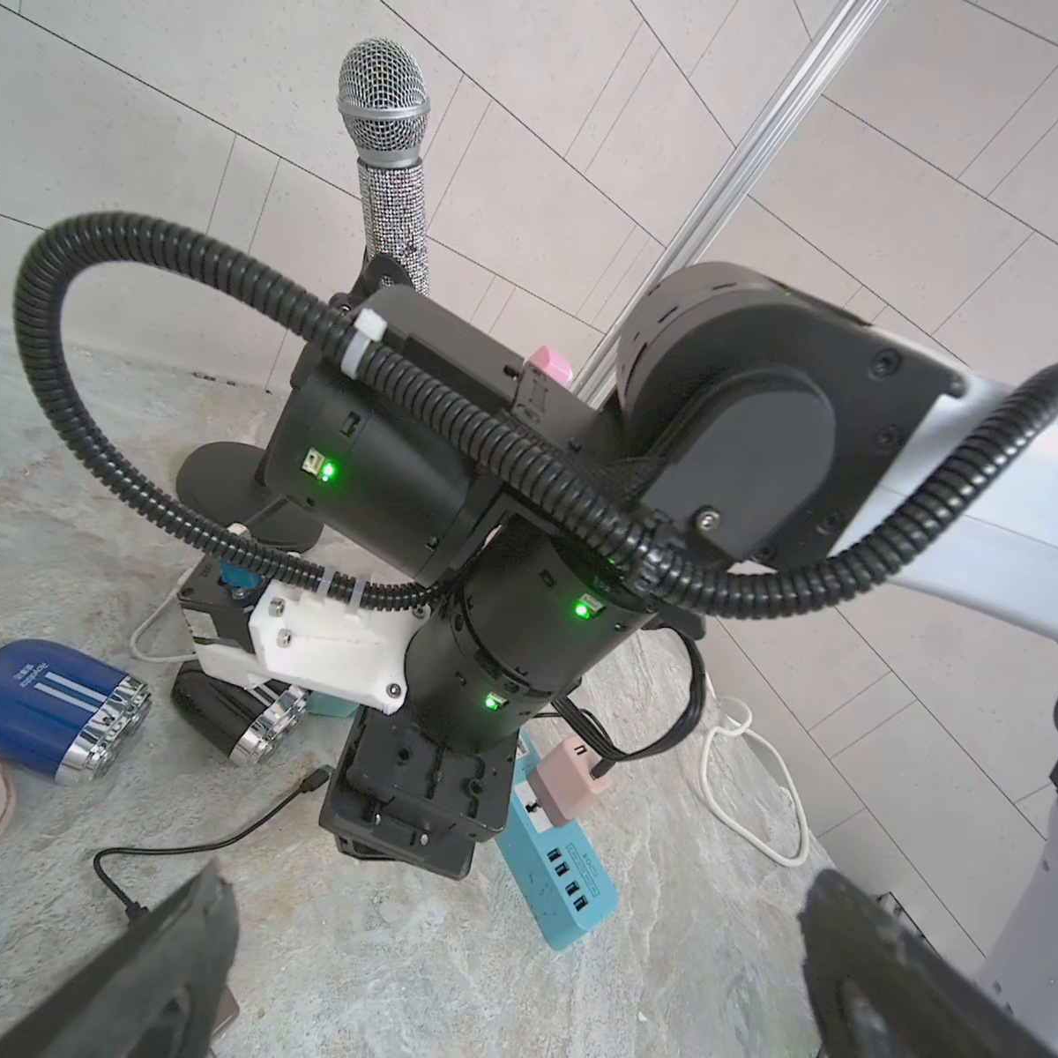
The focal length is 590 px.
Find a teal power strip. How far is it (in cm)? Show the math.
Location: (558, 872)
Edge pixels: (506, 861), (575, 821)
Size in pixels = sqrt((575 - 506)^2 + (861 - 821)^2) = 80 px
Real size: about 5.7 cm
Distance = focal length * real size / size in pixels = 590 * 5.7 / 80 = 42.0 cm
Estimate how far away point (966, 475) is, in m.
0.137
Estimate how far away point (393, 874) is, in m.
0.355
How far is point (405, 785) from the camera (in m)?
0.226
